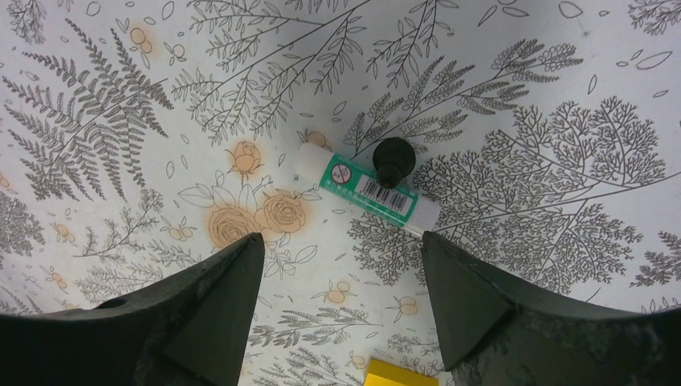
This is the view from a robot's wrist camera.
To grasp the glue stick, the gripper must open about 1.8 cm.
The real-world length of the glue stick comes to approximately 7.7 cm.
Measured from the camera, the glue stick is 17.0 cm away.
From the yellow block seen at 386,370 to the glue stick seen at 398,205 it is 13.8 cm.
